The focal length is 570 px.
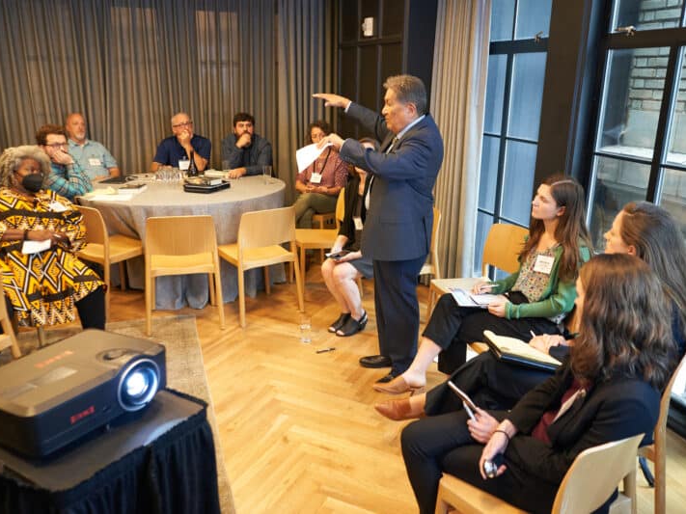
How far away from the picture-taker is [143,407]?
52.8 inches

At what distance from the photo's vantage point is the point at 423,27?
425cm

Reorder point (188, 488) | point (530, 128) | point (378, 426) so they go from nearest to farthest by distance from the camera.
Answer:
point (188, 488) → point (378, 426) → point (530, 128)

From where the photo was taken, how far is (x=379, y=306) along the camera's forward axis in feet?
10.4

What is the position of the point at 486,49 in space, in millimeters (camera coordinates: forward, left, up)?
(3764, -956, 1380)

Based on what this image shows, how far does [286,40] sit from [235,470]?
4.55 m

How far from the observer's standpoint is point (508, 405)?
6.95 ft

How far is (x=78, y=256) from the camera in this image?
3942 millimetres

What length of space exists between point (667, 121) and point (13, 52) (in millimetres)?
5320

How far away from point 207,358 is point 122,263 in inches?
57.8

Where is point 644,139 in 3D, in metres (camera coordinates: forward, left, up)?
(2.80, -1.49, 0.58)

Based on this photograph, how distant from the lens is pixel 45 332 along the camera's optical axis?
3.75 meters

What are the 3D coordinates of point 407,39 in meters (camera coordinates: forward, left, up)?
(4.23, -0.48, 1.63)

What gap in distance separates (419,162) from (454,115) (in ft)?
5.08

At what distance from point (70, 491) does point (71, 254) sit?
2.36m

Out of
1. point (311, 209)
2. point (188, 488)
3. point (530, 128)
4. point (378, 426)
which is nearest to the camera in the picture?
point (188, 488)

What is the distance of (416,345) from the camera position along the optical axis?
317 centimetres

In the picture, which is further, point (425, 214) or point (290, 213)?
point (290, 213)

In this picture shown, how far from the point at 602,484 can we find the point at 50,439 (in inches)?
50.2

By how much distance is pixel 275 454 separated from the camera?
8.35ft

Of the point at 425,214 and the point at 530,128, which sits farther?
the point at 530,128

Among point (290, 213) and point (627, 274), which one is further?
point (290, 213)

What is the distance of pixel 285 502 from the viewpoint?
7.36 ft
